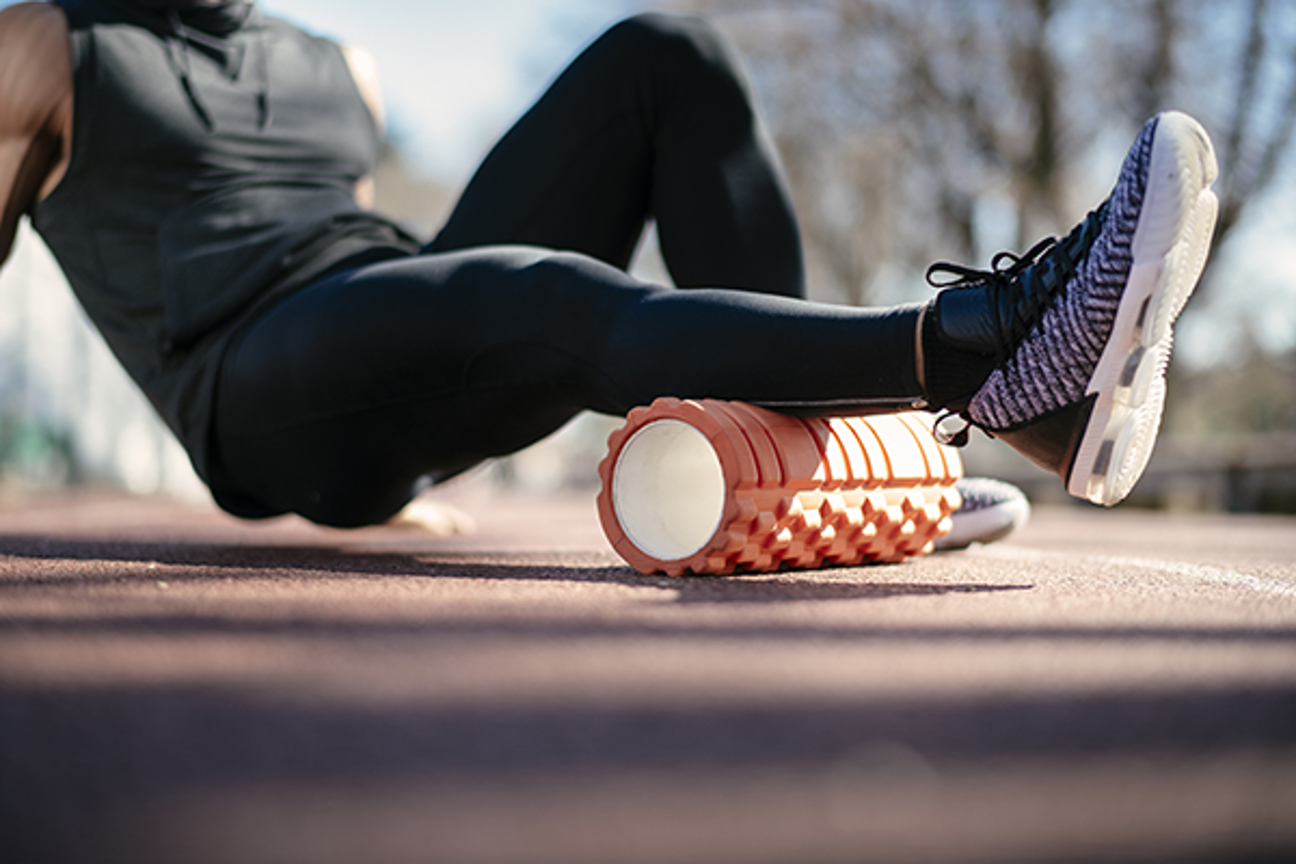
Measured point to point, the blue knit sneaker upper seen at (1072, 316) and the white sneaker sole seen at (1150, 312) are 0.052 metres apart.
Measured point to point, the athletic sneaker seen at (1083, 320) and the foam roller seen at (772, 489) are 0.274 metres apart.
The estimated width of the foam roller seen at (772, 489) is 0.130 metres.
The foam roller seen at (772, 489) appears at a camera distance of 1.203 metres.
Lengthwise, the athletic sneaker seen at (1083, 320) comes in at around 0.262 metres.
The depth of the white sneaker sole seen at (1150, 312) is 1.058 metres.
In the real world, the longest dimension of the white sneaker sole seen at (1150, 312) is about 0.273 metres.
